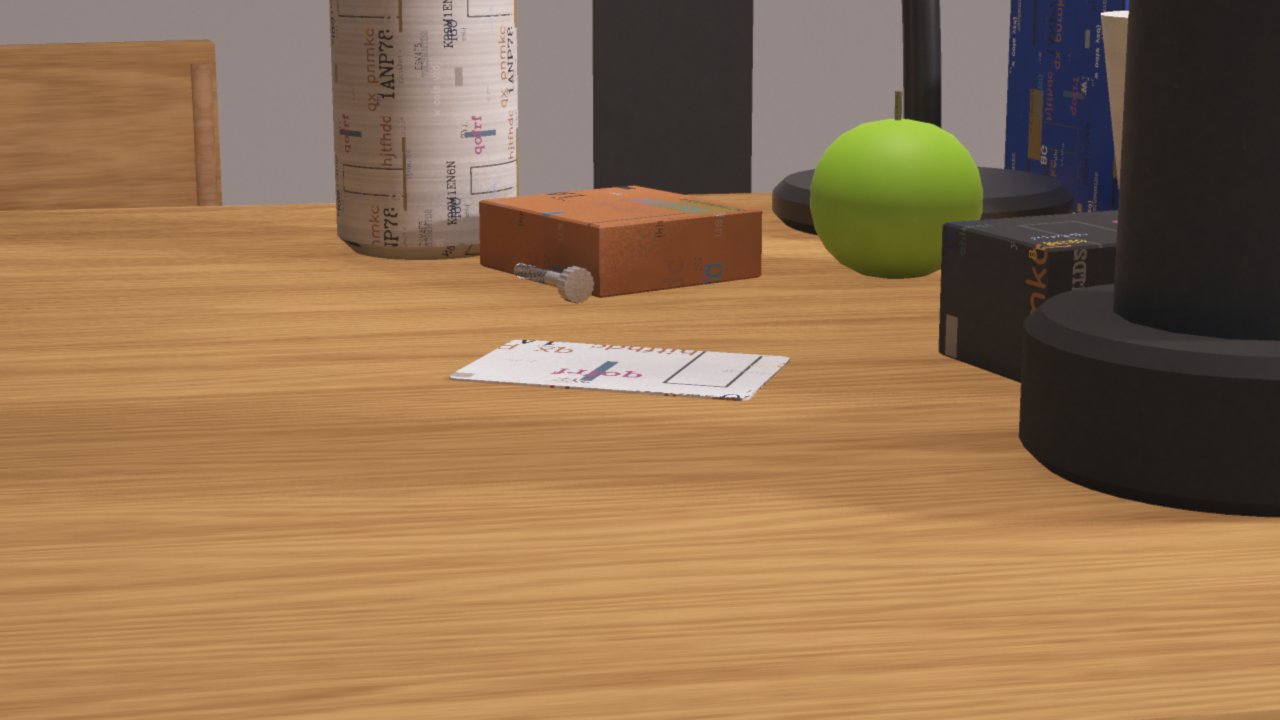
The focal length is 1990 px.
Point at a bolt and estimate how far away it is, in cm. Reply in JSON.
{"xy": [566, 282], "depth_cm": 65.7}
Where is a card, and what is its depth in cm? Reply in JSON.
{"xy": [625, 369], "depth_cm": 56.0}
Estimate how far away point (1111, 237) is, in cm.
54.7
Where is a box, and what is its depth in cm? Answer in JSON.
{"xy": [624, 238], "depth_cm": 67.1}
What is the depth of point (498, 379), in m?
0.548
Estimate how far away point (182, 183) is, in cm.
267.0
